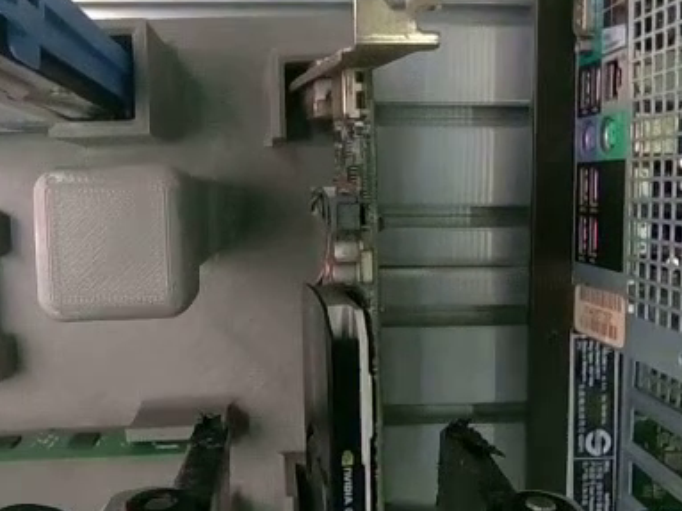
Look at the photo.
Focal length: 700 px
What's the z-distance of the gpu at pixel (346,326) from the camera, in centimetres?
20.2 centimetres

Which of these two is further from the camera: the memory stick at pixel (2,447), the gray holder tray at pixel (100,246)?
the memory stick

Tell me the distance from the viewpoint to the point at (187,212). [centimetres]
13.6 centimetres

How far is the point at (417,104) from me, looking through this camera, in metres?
0.276 metres

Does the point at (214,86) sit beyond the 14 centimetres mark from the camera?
yes

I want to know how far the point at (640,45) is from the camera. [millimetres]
222 millimetres

